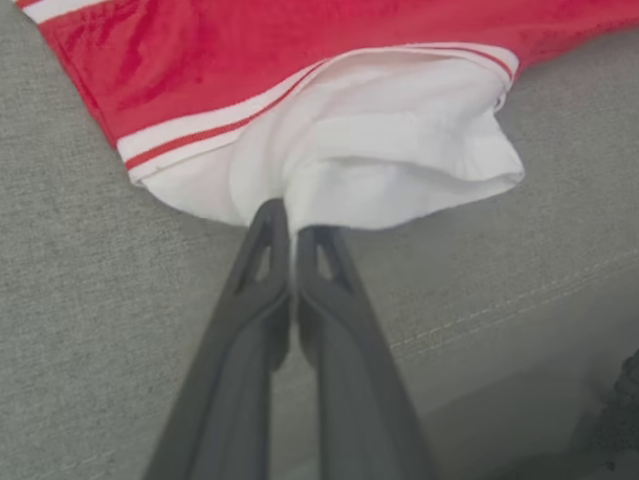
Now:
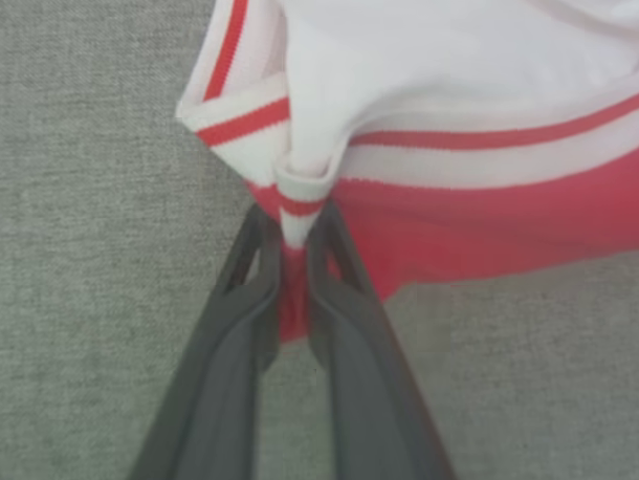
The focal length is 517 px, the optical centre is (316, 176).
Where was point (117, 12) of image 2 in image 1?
out of view
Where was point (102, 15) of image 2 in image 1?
out of view
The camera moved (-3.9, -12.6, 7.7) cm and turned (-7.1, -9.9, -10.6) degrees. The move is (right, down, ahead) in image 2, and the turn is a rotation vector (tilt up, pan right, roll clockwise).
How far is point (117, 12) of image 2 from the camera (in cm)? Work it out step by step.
Same point in image 1: out of view, so can't triangulate
Depth by eye ≈ 14.8 cm
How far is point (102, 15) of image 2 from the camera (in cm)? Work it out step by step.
Same point in image 1: out of view, so can't triangulate
Depth by eye ≈ 14.7 cm
